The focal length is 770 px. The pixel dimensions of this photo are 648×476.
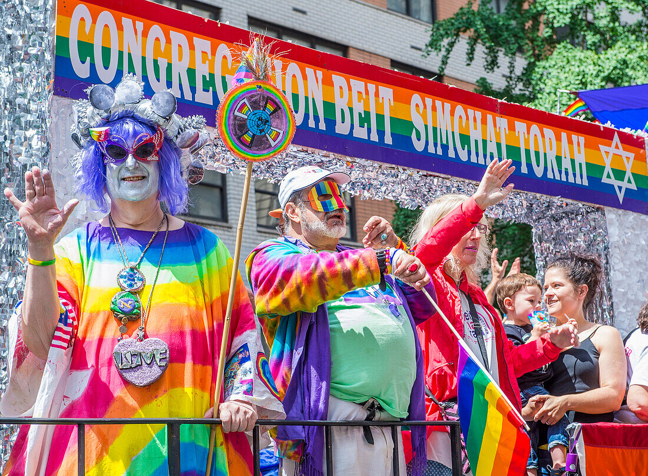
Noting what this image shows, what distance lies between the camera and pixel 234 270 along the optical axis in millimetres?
2463

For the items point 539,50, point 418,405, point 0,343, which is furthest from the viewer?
point 539,50

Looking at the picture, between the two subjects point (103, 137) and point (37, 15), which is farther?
point (37, 15)

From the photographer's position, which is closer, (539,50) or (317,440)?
(317,440)

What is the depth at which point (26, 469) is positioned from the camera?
7.47ft

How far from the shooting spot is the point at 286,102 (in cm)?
278

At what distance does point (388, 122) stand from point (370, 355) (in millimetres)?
2697

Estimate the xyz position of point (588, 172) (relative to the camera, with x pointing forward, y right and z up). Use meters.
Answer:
(6.37, 2.19, 0.54)

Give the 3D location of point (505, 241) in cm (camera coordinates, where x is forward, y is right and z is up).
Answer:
(1152, 272, -5)

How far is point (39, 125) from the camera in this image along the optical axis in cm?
371

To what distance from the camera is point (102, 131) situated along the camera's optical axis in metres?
2.60

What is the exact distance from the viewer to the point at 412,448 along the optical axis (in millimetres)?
2932

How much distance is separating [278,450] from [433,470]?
0.74 meters

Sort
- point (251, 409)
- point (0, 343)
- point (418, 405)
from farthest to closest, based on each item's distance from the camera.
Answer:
point (0, 343) → point (418, 405) → point (251, 409)

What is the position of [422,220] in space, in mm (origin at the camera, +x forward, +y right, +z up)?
(3875, 493, 87)

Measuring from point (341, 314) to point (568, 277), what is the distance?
6.16ft

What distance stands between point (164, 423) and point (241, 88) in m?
1.16

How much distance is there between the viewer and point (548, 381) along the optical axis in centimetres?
403

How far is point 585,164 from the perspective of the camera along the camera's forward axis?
6.34 metres

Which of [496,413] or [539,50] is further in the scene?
[539,50]

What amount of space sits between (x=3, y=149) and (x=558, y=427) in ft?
9.86

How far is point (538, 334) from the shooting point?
3816 millimetres

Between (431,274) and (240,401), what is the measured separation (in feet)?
4.14
